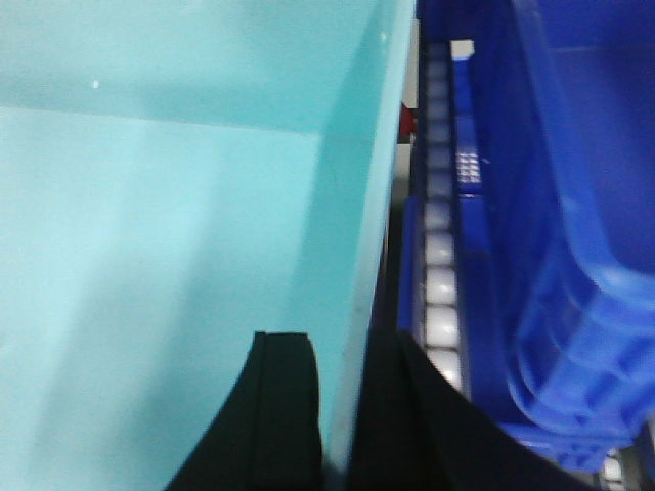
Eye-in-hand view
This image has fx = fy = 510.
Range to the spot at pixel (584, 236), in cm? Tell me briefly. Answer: Roughly 22.0 centimetres.
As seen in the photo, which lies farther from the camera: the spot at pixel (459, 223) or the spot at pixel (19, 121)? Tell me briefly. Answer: Looks like the spot at pixel (459, 223).
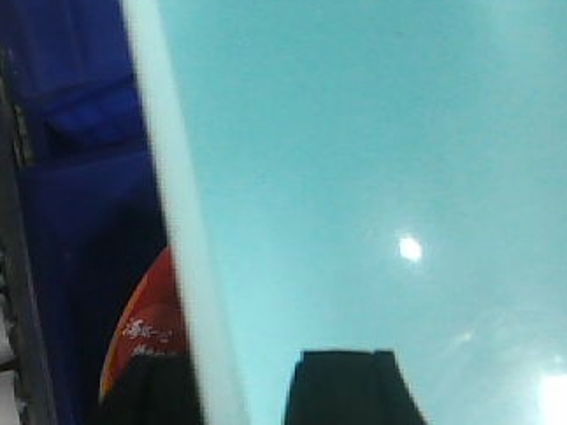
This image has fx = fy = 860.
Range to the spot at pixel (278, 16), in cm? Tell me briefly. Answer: Roughly 22.1 centimetres.
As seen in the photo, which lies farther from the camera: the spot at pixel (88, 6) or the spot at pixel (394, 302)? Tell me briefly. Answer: Looks like the spot at pixel (88, 6).
